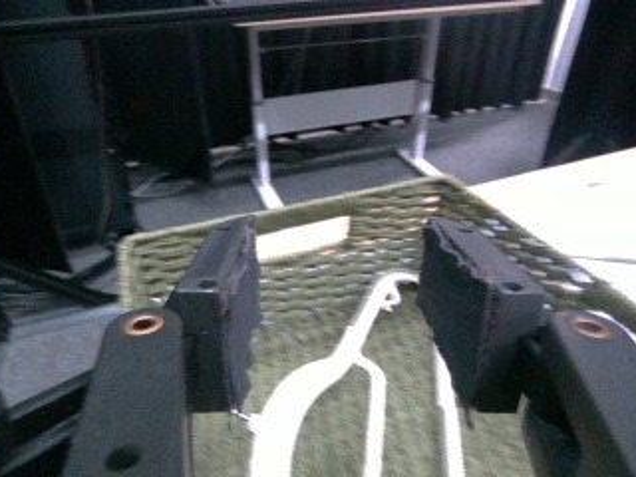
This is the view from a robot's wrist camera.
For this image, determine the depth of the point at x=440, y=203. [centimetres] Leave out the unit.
36.7

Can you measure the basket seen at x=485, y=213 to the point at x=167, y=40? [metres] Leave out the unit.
1.464

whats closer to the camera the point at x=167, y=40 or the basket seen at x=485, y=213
basket seen at x=485, y=213

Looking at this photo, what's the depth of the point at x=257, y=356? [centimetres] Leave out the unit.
34.9

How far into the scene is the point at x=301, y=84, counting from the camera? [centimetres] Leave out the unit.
208.0

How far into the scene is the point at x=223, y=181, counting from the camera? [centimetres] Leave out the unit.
200.3

